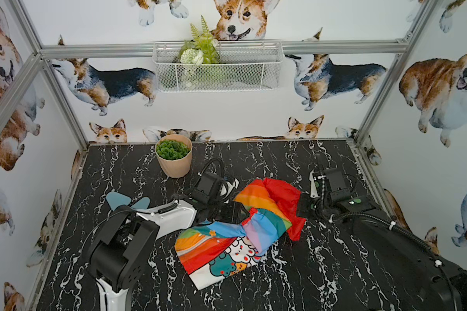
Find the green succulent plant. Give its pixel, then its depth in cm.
(169, 150), 104.0 cm
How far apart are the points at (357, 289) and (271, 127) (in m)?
0.684
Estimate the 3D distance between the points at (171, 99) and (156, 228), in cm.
72.0
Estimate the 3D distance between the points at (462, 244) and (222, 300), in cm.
67.6
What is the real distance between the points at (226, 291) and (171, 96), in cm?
72.2
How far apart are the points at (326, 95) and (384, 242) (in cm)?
73.7
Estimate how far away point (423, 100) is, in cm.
92.3
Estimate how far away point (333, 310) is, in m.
0.817
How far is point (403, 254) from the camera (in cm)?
49.5
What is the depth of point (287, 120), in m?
1.217
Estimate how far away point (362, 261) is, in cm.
90.5
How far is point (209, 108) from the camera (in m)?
1.168
